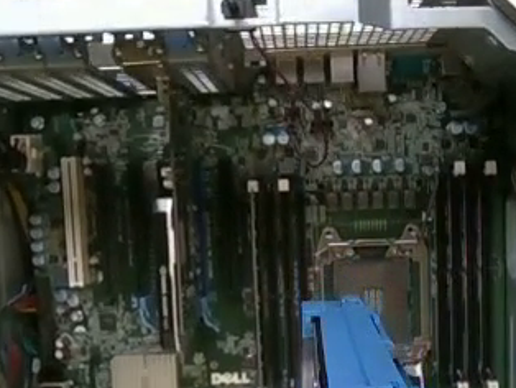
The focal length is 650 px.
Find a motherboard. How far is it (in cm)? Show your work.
Location: (193, 216)
Endpoints: (39, 290), (500, 263)
Size in the image = √((500 - 39)² + (290 - 263)²) = 462 px
Real size ≈ 31.7 cm
Depth = focal length × real size / size in the image = 650 × 31.7 / 462 = 44.6 cm
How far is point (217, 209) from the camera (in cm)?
44.3
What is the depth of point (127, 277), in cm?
44.7
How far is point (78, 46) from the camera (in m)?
0.326
